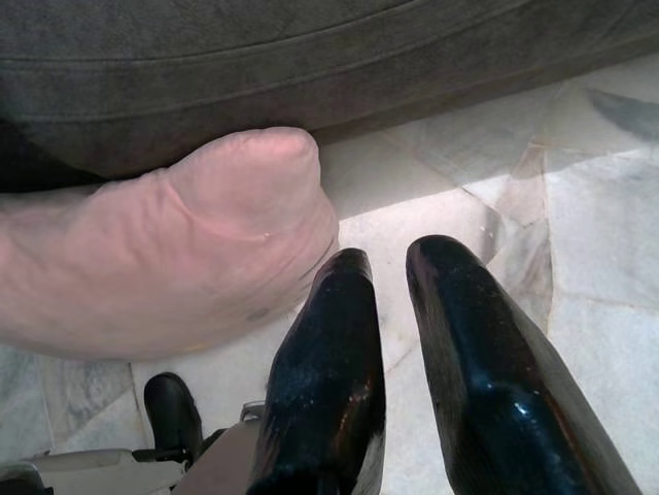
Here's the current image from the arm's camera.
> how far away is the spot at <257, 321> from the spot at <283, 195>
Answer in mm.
That's roughly 223 mm.
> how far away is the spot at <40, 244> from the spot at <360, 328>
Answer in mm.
That's roughly 378 mm.
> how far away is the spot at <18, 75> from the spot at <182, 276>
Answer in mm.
That's roughly 199 mm.
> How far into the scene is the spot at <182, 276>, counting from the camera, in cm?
It's roughly 39.4 cm from the lens.
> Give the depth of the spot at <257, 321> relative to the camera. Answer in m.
Roughly 0.556 m from the viewpoint.
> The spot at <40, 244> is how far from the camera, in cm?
Roughly 35.0 cm from the viewpoint.
